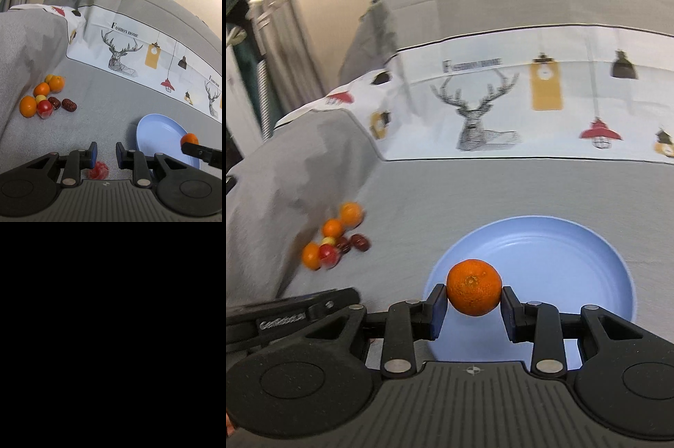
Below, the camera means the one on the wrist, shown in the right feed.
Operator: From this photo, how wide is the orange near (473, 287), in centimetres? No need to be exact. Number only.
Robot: 3
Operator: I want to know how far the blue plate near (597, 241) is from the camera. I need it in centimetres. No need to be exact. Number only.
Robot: 25
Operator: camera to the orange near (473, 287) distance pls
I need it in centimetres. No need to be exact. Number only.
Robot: 13
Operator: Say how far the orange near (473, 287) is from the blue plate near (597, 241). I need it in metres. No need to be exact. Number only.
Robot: 0.17
